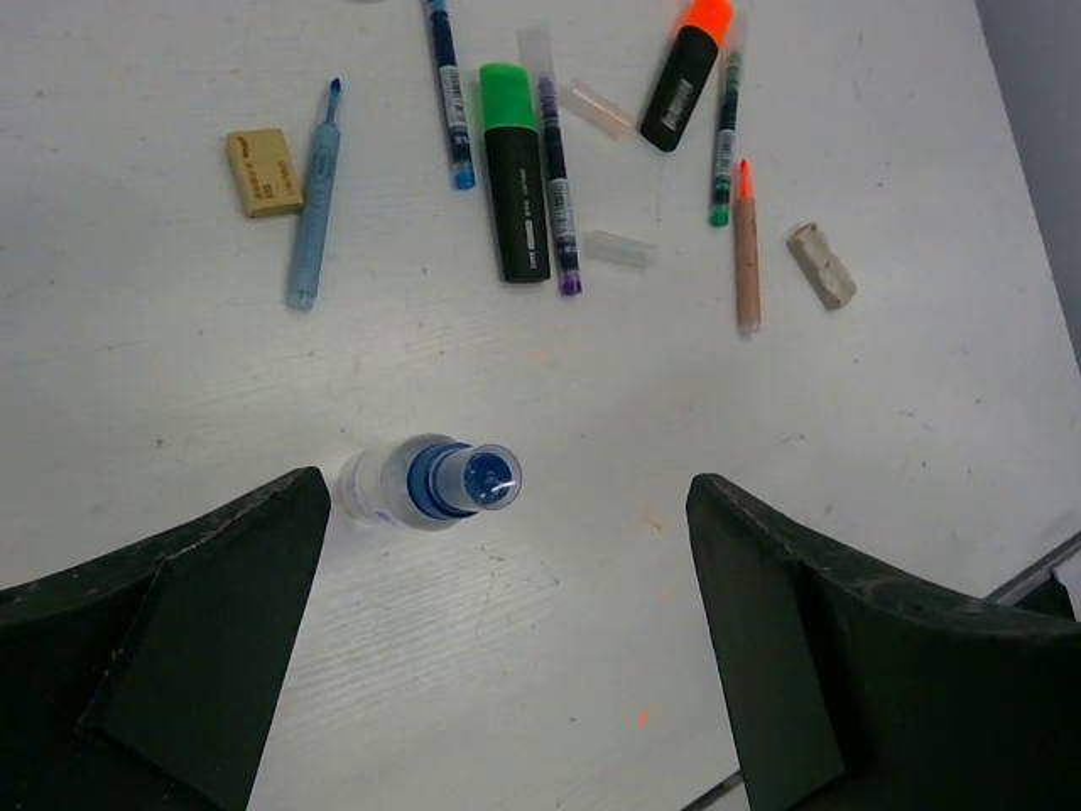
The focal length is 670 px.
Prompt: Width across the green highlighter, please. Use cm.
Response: 2.6

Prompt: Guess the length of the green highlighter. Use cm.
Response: 10.6

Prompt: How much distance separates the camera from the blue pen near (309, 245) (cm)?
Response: 27.4

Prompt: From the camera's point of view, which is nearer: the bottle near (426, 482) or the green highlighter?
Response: bottle

